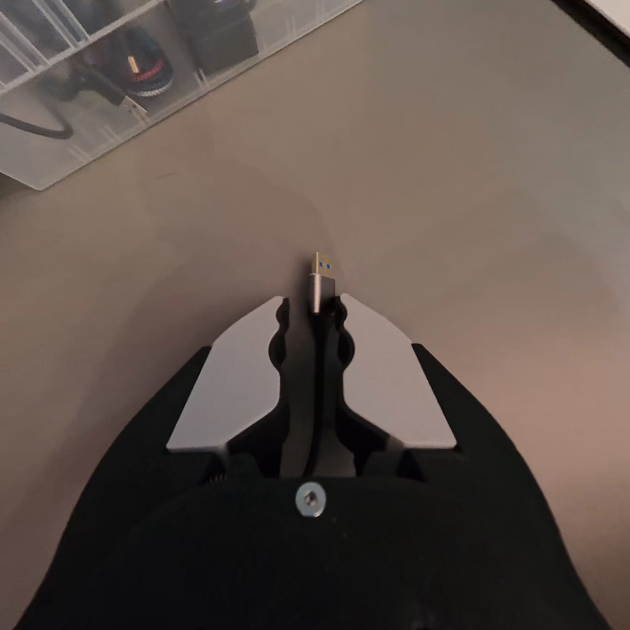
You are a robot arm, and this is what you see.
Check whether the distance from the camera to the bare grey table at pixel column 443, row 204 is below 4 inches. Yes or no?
no
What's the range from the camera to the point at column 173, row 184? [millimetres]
172
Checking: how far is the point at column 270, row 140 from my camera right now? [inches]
6.8
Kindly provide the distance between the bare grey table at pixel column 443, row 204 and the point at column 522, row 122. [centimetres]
7.2
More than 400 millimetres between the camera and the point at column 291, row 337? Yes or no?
no
